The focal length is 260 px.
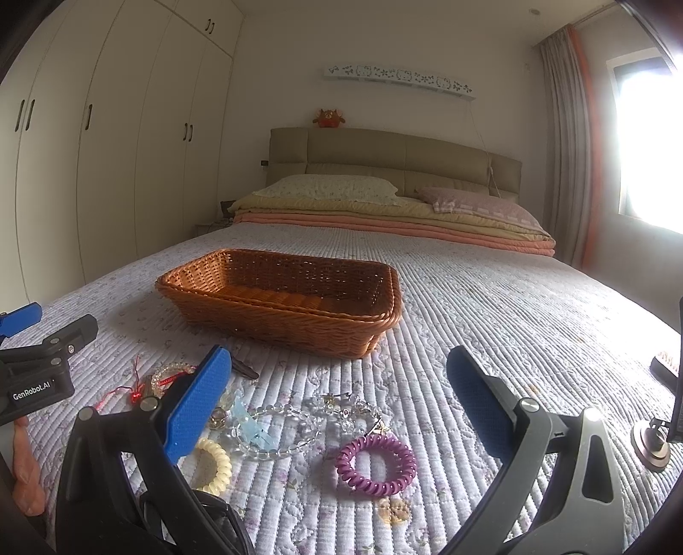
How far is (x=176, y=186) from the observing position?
1.43 meters

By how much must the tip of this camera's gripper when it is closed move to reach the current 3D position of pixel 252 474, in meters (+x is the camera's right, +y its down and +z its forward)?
(-0.059, 0.094, 0.002)

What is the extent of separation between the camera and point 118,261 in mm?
1015

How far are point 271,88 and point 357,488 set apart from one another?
230.2 cm

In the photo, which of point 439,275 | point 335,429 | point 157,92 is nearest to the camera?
point 335,429

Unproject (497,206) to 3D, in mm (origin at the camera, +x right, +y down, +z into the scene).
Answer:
(849, -380, 1197)

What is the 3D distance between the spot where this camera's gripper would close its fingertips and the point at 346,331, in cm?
10.3

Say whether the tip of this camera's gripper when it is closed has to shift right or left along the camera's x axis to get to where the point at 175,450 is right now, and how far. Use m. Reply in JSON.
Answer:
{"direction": "left", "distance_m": 0.049}

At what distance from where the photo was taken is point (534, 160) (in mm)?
1607

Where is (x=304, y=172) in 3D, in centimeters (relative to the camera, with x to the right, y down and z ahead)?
(-24.1, -71.3, 167.6)

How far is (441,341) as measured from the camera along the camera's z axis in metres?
0.31

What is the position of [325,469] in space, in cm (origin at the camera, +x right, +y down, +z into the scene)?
(-1.0, 12.9, 14.3)

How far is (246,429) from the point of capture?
0.17m

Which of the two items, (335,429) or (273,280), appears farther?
(273,280)

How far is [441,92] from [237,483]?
7.469 feet

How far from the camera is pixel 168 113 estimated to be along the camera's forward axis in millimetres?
1125

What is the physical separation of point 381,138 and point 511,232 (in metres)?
1.05

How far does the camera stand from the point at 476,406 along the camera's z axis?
0.08 m

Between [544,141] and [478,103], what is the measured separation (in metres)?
0.71

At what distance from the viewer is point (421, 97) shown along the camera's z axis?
5.195 ft

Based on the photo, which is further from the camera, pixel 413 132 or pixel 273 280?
pixel 413 132

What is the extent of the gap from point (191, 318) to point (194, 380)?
0.24 m

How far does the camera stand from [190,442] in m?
0.06

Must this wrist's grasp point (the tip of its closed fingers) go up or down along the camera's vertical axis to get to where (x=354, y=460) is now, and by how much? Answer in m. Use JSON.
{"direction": "down", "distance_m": 0.091}

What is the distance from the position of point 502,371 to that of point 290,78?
2.24 meters

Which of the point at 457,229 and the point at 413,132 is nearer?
the point at 457,229

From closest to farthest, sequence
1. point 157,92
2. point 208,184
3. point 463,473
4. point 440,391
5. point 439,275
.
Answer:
point 463,473 → point 440,391 → point 439,275 → point 157,92 → point 208,184
